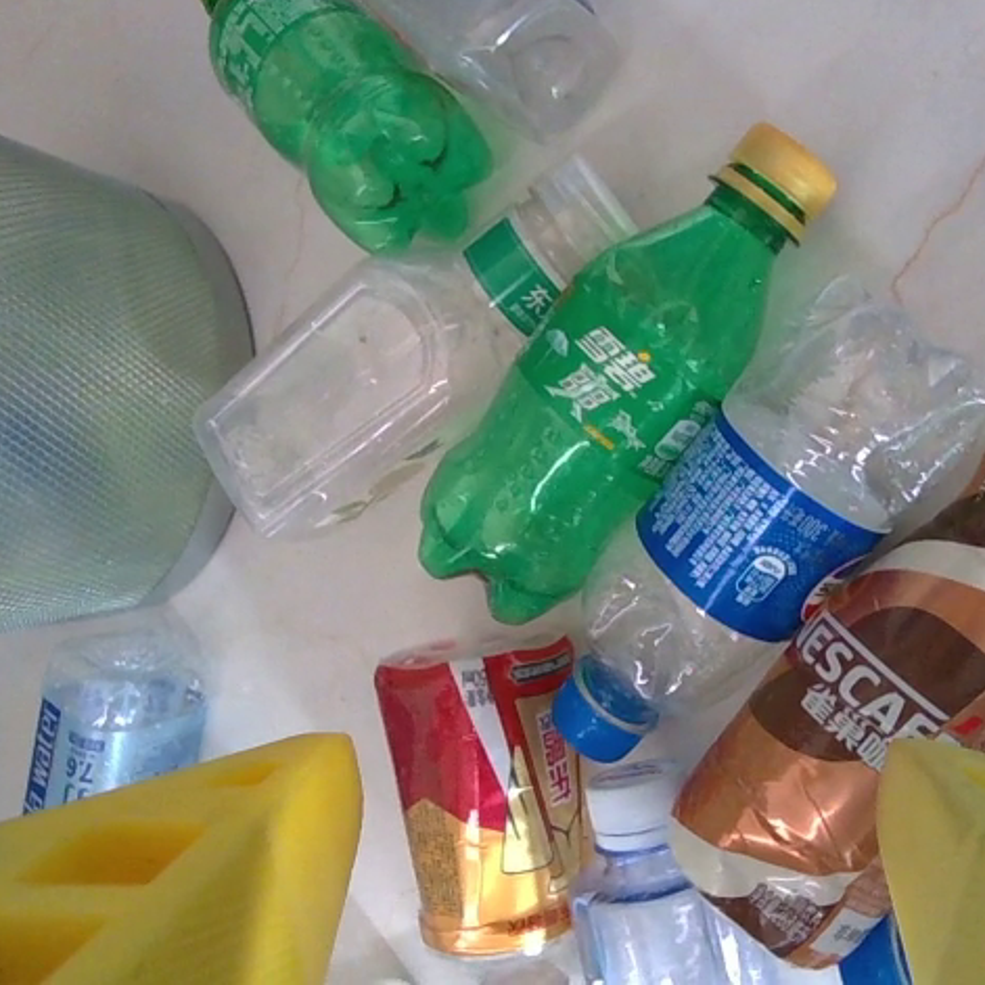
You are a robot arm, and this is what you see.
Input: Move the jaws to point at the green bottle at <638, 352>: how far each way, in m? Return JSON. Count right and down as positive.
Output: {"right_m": 0.005, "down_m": -0.005}
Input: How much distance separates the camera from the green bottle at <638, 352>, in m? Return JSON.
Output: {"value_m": 0.219}
